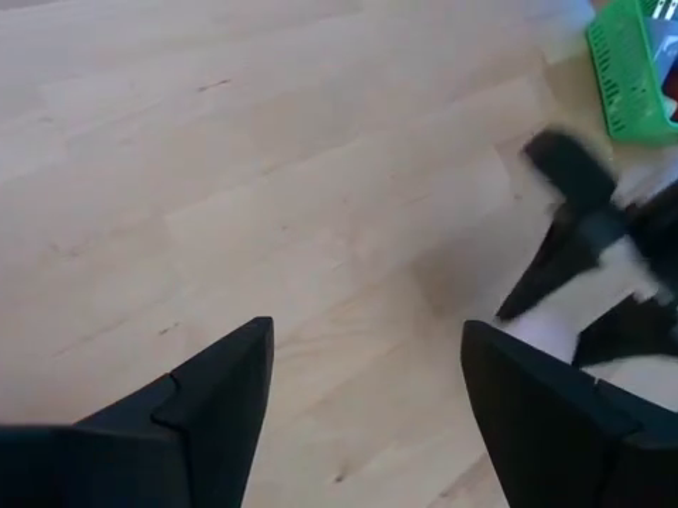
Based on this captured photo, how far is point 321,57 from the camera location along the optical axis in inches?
12.99

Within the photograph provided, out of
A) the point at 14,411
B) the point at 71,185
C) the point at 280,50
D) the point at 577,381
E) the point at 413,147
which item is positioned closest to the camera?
the point at 577,381

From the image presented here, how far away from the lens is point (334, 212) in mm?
308

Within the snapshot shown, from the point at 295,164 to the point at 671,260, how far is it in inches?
8.61

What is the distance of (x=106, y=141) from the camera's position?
25.6cm

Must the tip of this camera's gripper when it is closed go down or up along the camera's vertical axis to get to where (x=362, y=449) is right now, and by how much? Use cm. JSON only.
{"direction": "down", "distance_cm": 10.1}

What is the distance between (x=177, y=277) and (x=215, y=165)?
0.241ft

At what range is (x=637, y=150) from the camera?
1.534ft

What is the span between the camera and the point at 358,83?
13.34 inches

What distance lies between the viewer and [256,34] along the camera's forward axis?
311 mm

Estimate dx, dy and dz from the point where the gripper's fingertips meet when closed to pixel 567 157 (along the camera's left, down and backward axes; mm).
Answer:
(-108, -69, -124)

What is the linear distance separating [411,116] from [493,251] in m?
0.122

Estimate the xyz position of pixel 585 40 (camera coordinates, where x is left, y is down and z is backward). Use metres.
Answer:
(-0.249, -0.216, -0.469)

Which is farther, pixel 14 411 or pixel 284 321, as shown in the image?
pixel 284 321

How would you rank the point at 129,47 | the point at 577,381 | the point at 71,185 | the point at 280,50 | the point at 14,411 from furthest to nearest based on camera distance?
the point at 280,50 → the point at 129,47 → the point at 71,185 → the point at 14,411 → the point at 577,381

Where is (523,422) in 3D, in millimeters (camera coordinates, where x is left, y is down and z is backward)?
(-32, 29, -79)

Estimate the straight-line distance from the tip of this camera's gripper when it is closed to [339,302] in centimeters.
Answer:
18.7

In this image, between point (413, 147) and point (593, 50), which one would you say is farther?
point (593, 50)

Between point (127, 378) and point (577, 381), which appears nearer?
point (577, 381)

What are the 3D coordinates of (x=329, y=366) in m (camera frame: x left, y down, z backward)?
(0.006, 0.070, -0.284)

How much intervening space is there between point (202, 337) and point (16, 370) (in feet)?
0.298

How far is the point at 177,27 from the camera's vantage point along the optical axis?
0.946 feet

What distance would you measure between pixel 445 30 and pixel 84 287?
0.341 meters

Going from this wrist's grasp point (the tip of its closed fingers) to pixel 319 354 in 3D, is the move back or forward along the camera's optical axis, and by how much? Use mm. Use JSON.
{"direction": "forward", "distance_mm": 173}

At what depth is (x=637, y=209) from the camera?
0.261 metres

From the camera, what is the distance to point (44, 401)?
21.8cm

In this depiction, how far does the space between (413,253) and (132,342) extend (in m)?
0.191
